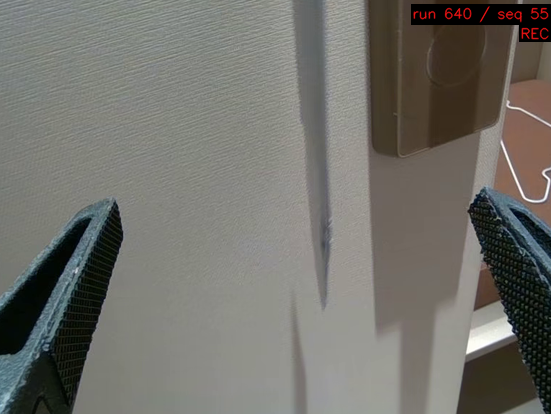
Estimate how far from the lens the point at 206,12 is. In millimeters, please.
212
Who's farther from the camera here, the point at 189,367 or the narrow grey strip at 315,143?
point at 189,367
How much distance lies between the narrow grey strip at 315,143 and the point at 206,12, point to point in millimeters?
92
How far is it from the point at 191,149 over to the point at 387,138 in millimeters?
106
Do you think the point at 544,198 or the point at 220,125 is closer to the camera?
point at 220,125
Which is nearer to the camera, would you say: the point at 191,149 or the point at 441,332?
point at 191,149
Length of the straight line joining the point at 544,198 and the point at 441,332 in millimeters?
462
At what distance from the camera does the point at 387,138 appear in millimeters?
263
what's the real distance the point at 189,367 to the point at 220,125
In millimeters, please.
180
